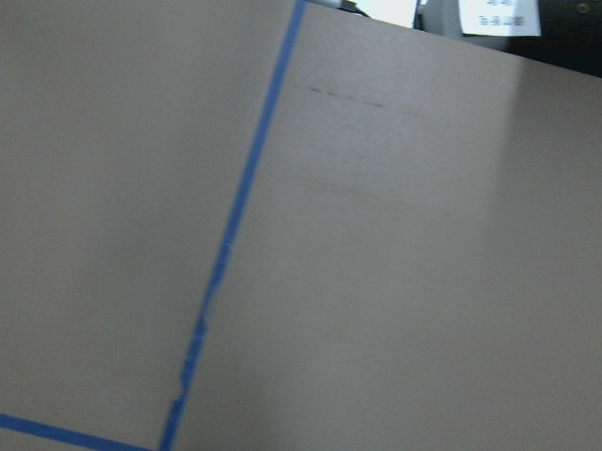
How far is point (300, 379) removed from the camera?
352mm

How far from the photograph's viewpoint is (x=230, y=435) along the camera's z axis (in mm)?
344

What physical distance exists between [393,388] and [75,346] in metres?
0.257

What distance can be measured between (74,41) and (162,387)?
0.301 metres

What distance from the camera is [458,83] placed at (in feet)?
1.273

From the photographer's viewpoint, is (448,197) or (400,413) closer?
(400,413)

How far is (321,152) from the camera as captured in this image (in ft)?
1.227

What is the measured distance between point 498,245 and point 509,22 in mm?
227

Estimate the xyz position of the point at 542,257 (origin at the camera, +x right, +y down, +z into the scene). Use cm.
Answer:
(20.7, 2.9, 37.4)

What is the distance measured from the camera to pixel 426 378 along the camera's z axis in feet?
1.171

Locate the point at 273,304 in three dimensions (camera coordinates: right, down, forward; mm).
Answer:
(-24, 66, 357)

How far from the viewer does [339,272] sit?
1.191 feet

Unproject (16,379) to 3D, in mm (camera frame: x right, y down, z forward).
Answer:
(-224, 122, 340)

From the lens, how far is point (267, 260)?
14.21 inches

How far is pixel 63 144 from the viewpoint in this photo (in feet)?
1.192

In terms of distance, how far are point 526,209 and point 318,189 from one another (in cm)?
18.2

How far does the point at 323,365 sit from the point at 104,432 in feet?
0.584

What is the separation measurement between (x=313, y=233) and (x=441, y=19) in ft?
0.850

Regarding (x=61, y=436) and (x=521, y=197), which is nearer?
(x=61, y=436)

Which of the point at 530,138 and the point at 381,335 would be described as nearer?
the point at 381,335

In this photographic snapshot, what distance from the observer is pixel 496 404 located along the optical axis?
1.172 ft
